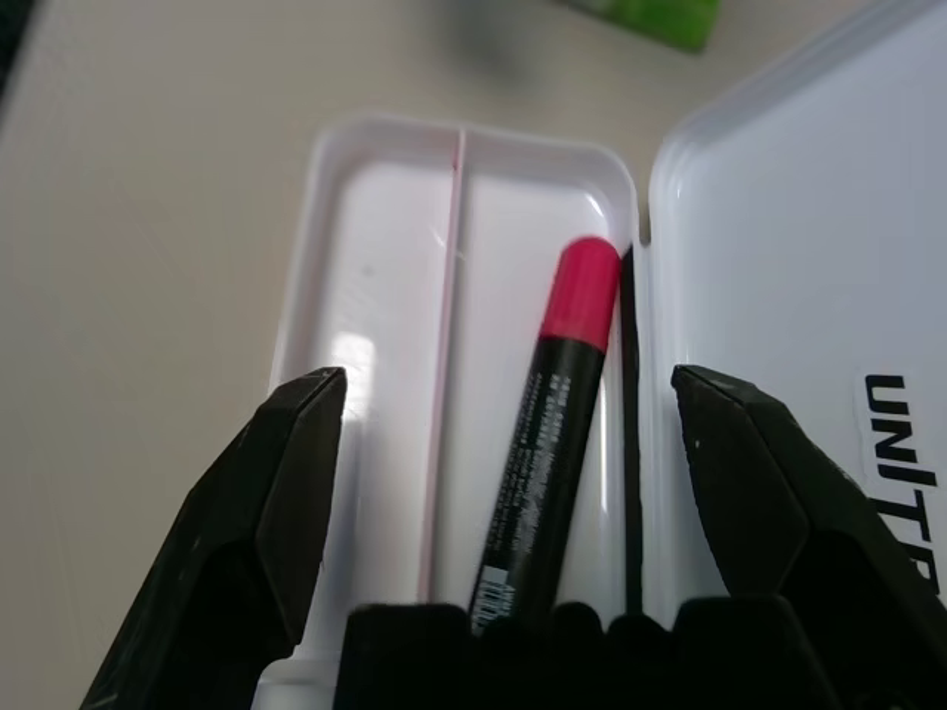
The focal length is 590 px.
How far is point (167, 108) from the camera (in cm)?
16.9
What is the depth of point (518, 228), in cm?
16.7
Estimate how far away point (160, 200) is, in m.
0.160
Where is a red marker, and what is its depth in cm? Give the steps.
Position in the image: (557, 429)
Edges: (515, 429), (585, 447)
Apparent size = √((585 - 515)² + (447 - 429)²) = 72 px
True size ≈ 1.7 cm
Distance from the camera = focal length · true size / apparent size = 590 · 1.7 / 72 = 13.9 cm
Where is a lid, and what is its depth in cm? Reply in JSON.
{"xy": [799, 295], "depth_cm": 12.7}
